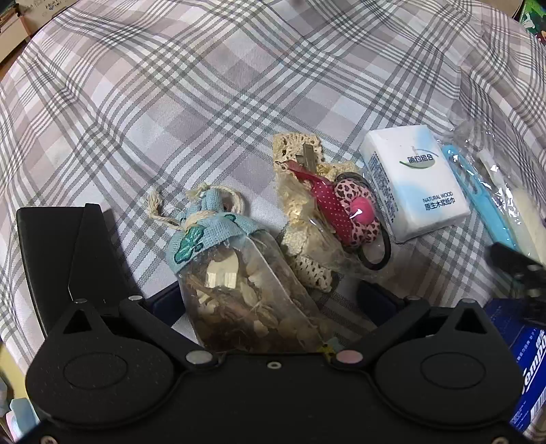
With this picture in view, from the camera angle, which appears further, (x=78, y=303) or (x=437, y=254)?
(x=437, y=254)

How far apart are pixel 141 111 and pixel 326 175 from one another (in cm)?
15.4

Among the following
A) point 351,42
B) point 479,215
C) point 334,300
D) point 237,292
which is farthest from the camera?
point 351,42

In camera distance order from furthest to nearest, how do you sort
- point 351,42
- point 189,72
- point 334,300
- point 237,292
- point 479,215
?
1. point 351,42
2. point 189,72
3. point 479,215
4. point 334,300
5. point 237,292

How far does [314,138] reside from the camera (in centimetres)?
17.6

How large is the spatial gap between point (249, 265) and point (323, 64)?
0.677 feet

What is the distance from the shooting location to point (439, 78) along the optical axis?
0.732 feet

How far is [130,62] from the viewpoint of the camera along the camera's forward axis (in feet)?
0.56

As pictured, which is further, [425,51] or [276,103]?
[425,51]

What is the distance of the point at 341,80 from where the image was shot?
203mm

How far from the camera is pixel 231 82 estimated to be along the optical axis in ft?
0.63

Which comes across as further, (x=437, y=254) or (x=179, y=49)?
(x=179, y=49)

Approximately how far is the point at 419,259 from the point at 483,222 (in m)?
0.08

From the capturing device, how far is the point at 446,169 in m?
0.14

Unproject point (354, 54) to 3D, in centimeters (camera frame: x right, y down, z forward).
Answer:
(8.3, -17.8, 21.9)

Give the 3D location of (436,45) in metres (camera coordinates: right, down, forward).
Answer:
(0.247, -0.271, 0.259)

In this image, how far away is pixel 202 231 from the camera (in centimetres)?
11.3

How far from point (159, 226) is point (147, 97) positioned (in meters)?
0.11

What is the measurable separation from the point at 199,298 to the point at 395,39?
1.182 ft

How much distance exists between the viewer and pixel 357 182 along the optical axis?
0.14 meters

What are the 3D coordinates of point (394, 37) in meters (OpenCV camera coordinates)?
(0.159, -0.247, 0.245)

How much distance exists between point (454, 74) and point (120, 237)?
0.41 meters

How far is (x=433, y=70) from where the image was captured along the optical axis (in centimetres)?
22.8
